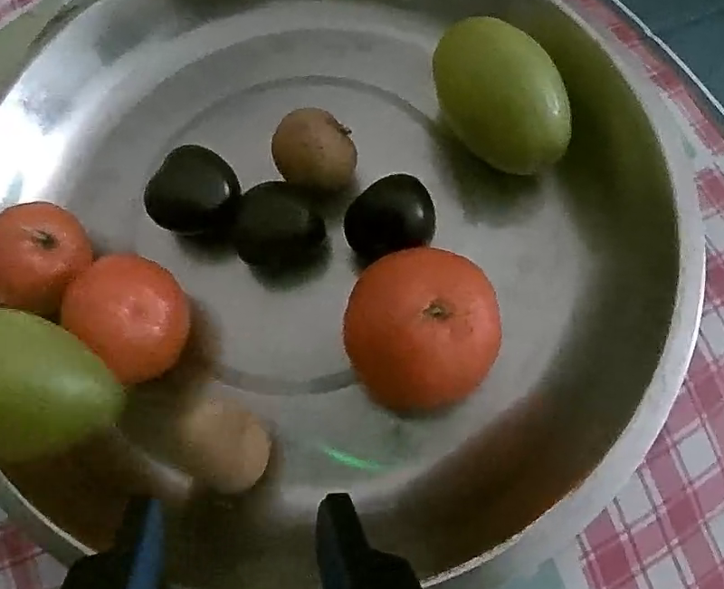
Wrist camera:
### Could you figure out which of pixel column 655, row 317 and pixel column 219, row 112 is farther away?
pixel column 219, row 112

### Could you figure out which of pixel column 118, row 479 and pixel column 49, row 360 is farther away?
pixel column 118, row 479

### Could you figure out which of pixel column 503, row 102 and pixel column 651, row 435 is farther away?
pixel column 503, row 102

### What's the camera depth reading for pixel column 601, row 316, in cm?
14.6 cm

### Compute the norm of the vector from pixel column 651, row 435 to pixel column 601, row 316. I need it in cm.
4.2 cm

